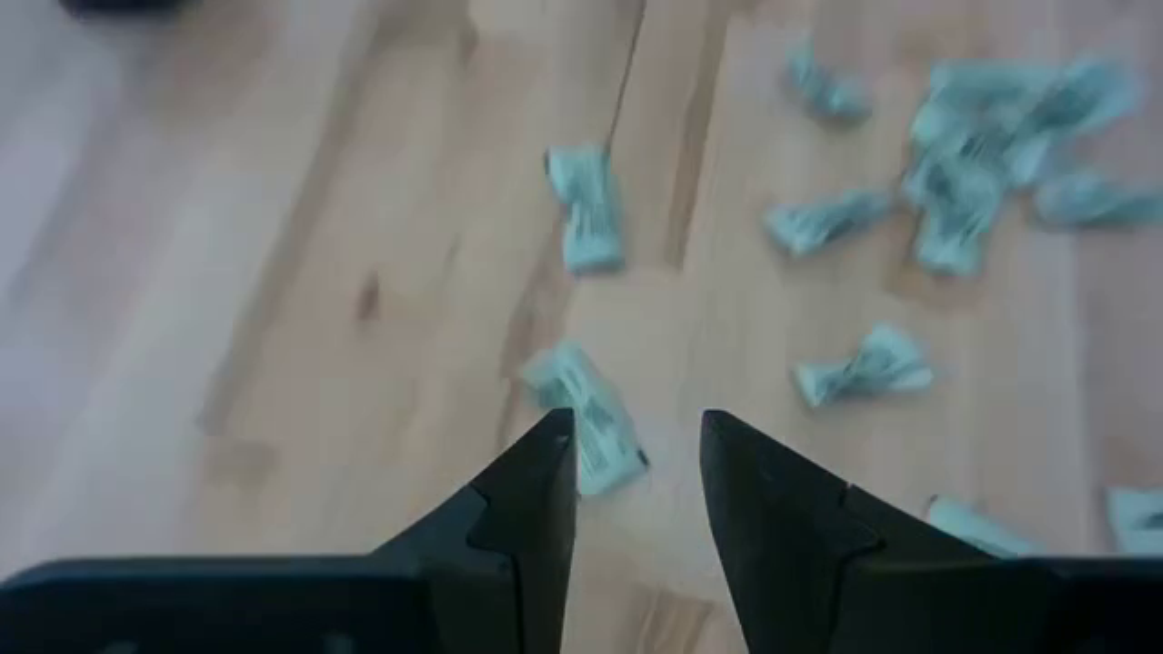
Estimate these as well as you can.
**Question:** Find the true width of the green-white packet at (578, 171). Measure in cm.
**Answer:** 2.4 cm.

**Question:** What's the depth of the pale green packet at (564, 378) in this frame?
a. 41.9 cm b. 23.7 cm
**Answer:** b. 23.7 cm

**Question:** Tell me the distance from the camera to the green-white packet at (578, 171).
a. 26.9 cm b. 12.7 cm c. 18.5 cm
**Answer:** a. 26.9 cm

